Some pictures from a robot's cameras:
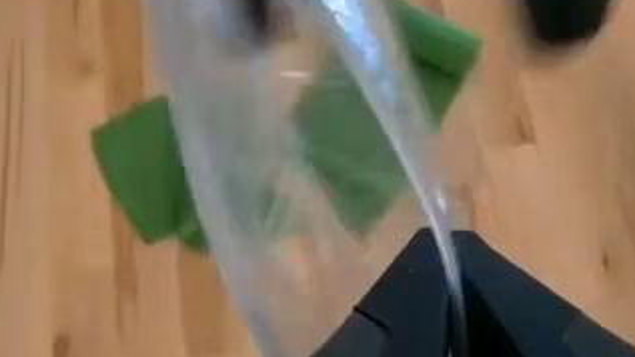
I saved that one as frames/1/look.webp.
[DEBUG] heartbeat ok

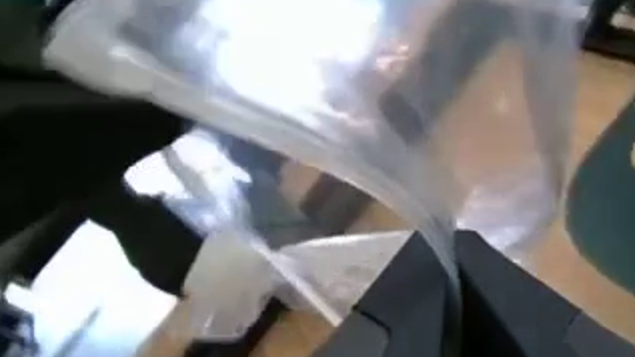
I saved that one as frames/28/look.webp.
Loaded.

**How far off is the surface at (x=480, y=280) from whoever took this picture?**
Estimated at 8.2cm.

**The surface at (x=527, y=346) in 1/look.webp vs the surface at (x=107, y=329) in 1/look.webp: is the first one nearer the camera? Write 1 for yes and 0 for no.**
1

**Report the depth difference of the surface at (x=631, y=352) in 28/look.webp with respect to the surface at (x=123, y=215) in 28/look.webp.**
Approximately -52.0cm.

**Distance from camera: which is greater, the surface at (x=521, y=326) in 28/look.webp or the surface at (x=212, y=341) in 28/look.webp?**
The surface at (x=212, y=341) in 28/look.webp lies farther out.

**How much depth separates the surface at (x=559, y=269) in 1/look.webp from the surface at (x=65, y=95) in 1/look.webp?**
Roughly 8.1cm.

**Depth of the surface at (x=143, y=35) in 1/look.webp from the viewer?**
The surface at (x=143, y=35) in 1/look.webp sits about 51.1cm away.

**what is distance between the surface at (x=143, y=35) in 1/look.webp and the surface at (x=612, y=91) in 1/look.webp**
roughly 35.8cm

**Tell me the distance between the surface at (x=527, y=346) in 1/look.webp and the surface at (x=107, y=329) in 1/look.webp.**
roughly 42.6cm

